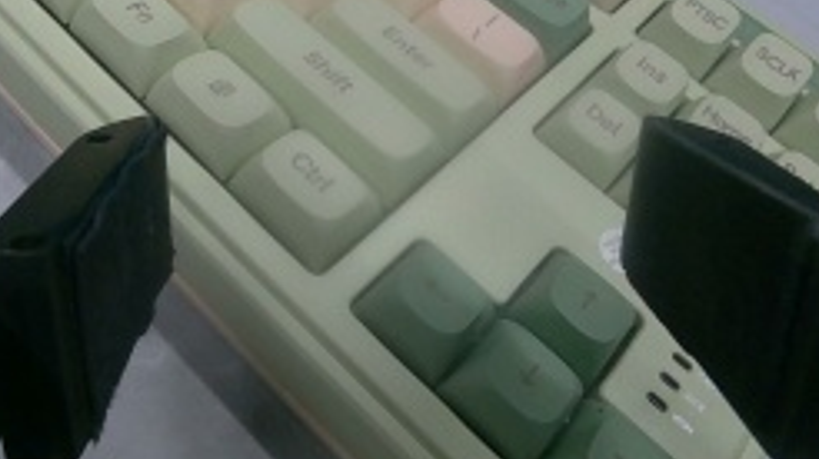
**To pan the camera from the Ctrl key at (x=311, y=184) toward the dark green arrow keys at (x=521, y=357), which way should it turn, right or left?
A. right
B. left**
A

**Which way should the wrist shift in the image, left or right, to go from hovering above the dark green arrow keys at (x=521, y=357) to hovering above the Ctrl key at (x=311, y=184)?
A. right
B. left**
B

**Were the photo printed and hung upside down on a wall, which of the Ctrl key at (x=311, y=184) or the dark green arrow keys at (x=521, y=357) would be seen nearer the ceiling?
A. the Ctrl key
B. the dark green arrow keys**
B

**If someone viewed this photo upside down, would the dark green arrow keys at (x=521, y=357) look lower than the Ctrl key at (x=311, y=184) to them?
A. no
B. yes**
A

